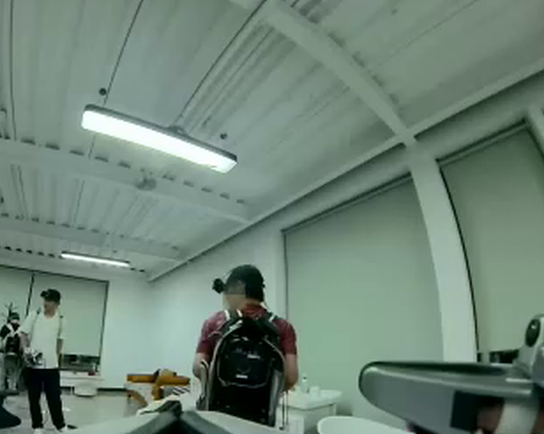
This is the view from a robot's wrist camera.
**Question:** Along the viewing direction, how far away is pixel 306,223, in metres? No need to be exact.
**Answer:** around 3.21 m

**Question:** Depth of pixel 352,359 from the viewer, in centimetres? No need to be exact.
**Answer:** around 231 cm

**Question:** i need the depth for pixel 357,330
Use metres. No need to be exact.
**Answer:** around 2.40 m

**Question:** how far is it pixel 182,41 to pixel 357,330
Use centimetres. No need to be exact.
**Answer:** around 262 cm

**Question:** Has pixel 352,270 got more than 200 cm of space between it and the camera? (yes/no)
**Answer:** yes

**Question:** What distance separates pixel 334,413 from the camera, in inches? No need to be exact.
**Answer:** around 75 in

